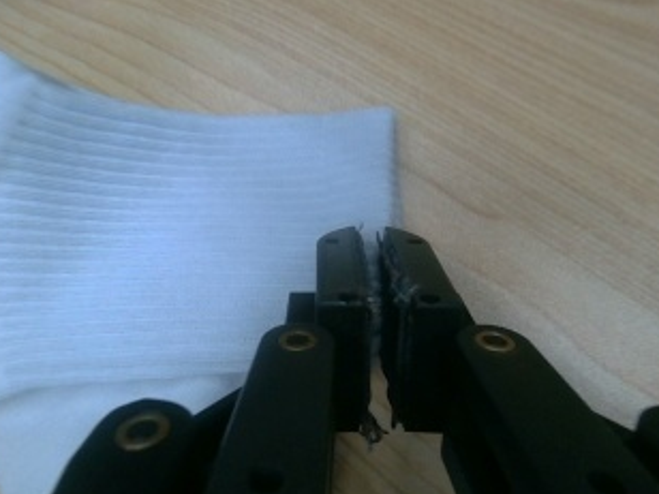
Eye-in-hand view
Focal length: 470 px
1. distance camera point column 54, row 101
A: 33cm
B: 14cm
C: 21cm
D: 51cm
B
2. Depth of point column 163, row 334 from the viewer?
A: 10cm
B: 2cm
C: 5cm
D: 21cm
A
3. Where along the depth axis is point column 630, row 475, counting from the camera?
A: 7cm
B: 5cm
B
